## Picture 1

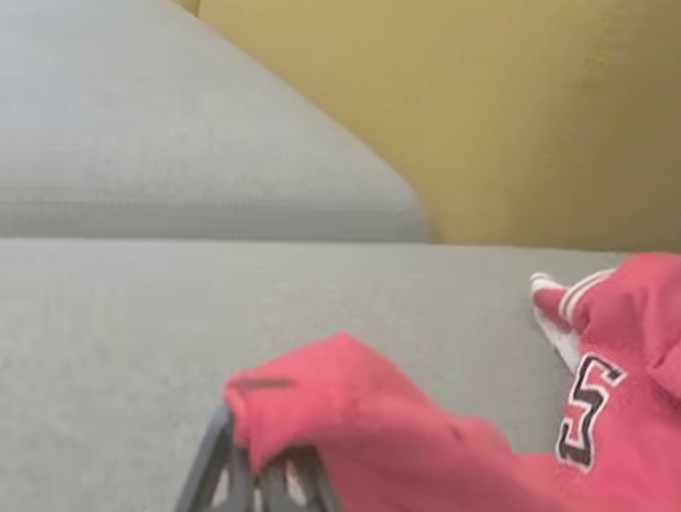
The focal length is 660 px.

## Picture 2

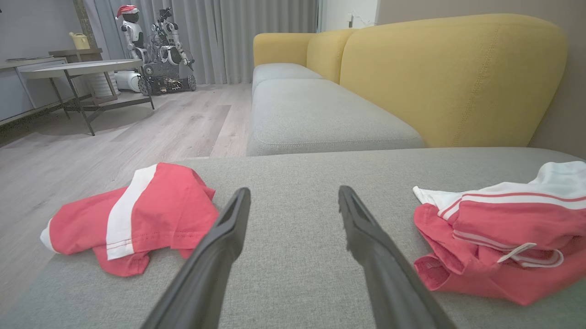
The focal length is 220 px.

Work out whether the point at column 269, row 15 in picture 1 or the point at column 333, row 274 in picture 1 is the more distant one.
the point at column 269, row 15 in picture 1
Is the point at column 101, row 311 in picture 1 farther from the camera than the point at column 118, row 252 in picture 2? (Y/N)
Y
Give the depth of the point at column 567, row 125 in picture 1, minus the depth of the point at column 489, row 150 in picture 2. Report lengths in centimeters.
16.6 cm
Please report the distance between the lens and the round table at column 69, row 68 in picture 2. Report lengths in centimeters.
139.2 cm
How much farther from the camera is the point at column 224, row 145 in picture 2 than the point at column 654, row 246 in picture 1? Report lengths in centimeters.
62.8 cm
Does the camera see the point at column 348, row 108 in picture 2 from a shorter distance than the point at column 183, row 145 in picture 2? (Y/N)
Y
